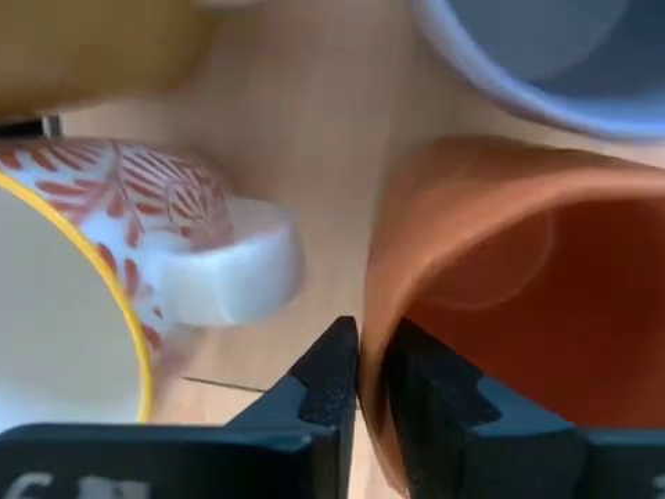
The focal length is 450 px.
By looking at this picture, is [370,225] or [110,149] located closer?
[110,149]

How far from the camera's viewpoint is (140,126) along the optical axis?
0.178 m

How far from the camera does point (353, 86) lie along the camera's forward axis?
0.165 meters

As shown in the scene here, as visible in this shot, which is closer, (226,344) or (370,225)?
(370,225)

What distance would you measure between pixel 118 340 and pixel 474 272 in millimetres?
128

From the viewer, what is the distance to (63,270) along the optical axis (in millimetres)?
92

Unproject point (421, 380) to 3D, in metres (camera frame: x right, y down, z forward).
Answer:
(0.015, 0.022, 0.075)

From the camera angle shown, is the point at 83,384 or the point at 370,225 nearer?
the point at 83,384

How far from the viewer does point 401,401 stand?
3.44 inches

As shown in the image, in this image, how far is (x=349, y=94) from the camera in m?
0.166

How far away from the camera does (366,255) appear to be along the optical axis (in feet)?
0.608

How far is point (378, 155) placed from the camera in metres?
0.172

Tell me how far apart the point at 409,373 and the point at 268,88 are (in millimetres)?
127

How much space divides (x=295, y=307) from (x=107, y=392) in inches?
4.06

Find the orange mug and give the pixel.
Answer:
(546, 298)

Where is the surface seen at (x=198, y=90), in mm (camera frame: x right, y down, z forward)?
(-51, -61, 171)

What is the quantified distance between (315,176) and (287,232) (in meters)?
0.077

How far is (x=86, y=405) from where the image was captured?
0.342ft
